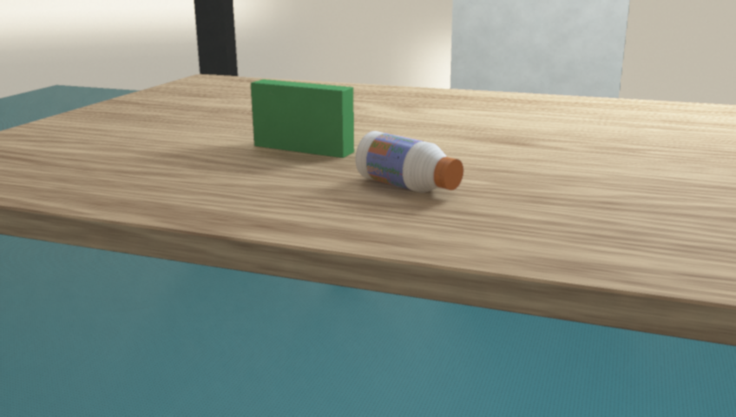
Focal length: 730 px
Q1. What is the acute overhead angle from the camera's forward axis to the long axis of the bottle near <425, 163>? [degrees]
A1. 47

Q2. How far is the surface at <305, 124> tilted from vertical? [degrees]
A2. 0

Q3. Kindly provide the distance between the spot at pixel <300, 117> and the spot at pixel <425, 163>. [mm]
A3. 210

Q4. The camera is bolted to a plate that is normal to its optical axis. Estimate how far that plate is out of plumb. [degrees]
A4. 20

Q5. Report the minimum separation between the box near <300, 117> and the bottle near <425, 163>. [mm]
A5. 72

